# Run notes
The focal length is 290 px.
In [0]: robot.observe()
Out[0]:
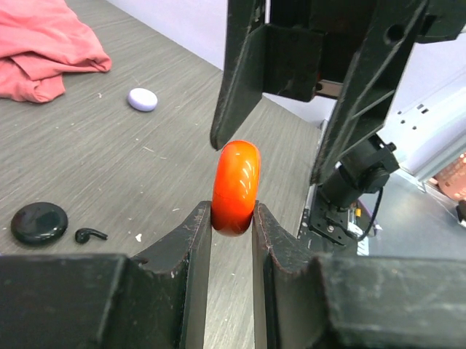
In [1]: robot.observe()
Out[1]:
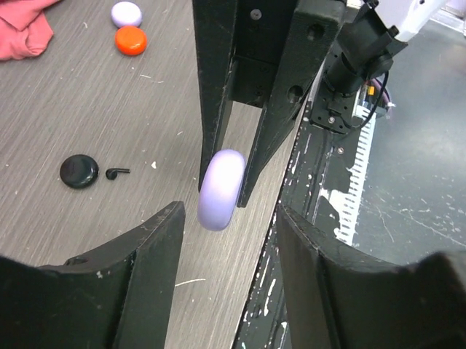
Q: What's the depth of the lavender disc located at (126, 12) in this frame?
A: ~46.5 cm
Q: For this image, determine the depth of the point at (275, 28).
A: ~15.0 cm
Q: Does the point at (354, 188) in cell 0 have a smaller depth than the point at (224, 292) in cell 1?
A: no
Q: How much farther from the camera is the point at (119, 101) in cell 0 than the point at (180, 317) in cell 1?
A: 11.2 cm
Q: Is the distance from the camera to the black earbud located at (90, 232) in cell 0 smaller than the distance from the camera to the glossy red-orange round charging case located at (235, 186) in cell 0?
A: no
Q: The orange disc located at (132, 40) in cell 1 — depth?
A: ~45.3 cm
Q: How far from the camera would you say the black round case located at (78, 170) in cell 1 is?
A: ~38.2 cm
